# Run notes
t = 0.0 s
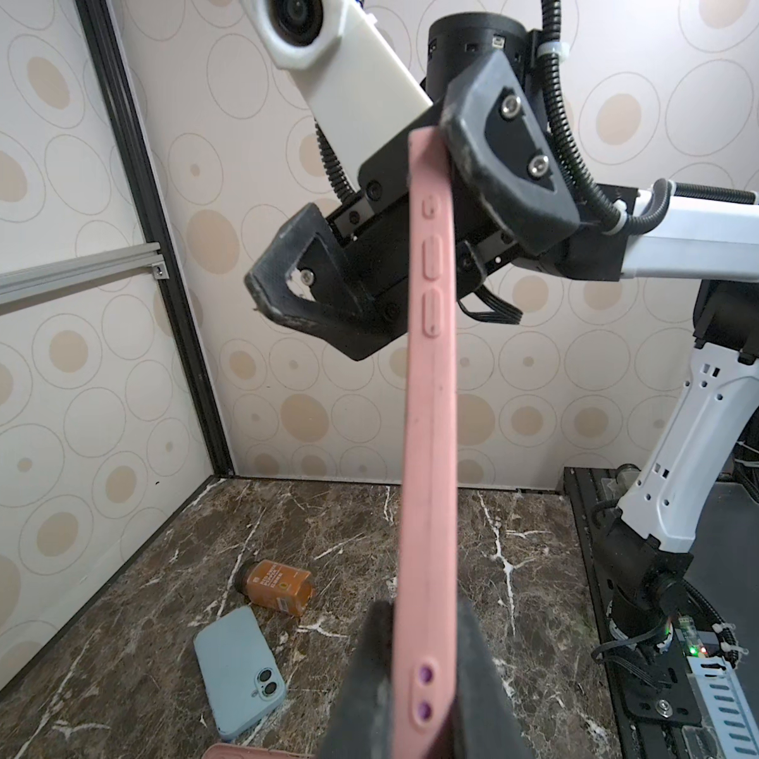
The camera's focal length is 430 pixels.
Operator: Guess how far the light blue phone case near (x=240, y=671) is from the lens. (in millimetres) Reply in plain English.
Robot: The light blue phone case near (x=240, y=671) lies at roughly 504 mm from the camera.
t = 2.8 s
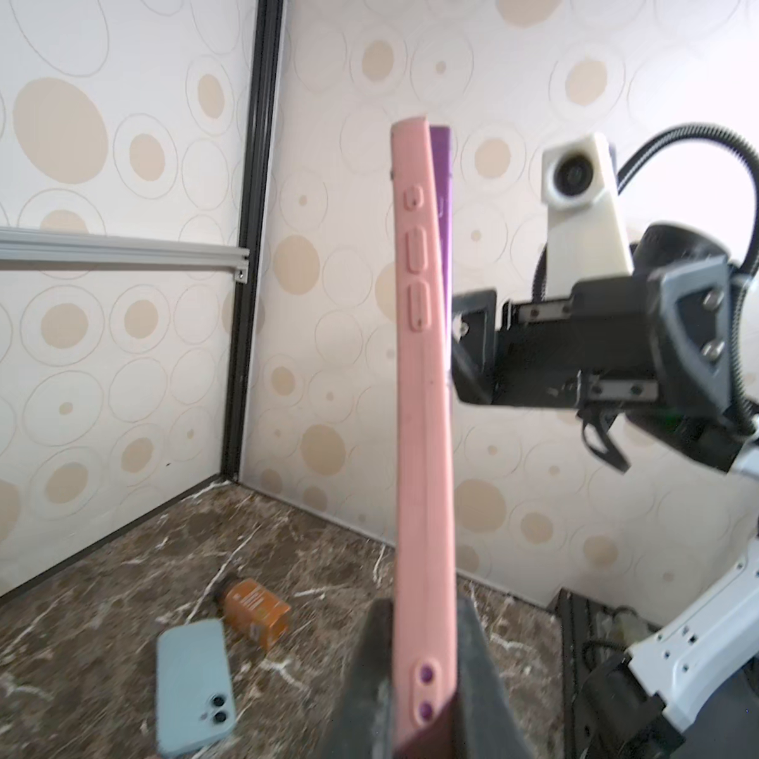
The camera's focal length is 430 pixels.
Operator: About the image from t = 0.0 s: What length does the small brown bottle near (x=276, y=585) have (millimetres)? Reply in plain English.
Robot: The maximum extent of the small brown bottle near (x=276, y=585) is roughly 102 mm.
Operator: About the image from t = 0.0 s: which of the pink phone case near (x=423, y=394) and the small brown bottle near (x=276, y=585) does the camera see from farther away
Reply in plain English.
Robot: Looking at the pink phone case near (x=423, y=394) and the small brown bottle near (x=276, y=585), the one further back is the small brown bottle.
